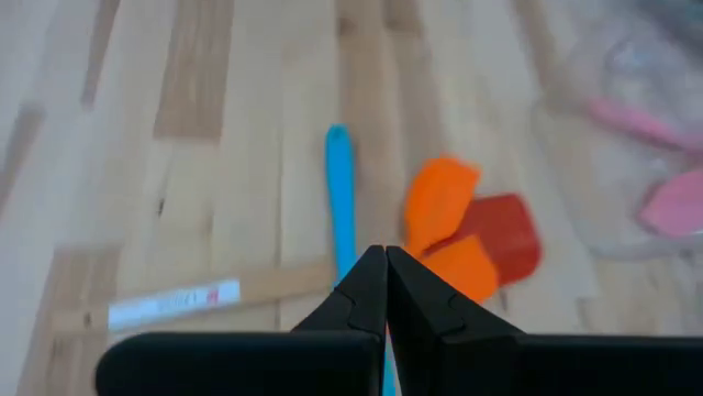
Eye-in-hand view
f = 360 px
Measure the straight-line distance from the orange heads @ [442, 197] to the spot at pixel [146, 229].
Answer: 0.191 meters
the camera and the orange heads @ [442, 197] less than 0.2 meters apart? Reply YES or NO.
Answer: NO
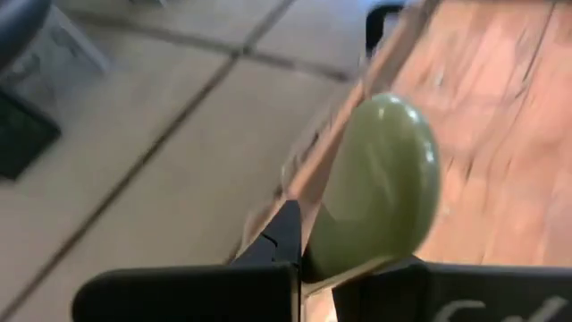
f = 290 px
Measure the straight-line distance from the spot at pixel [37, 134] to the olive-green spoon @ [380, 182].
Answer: 2.679 meters
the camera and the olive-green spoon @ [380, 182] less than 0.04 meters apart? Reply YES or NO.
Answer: NO
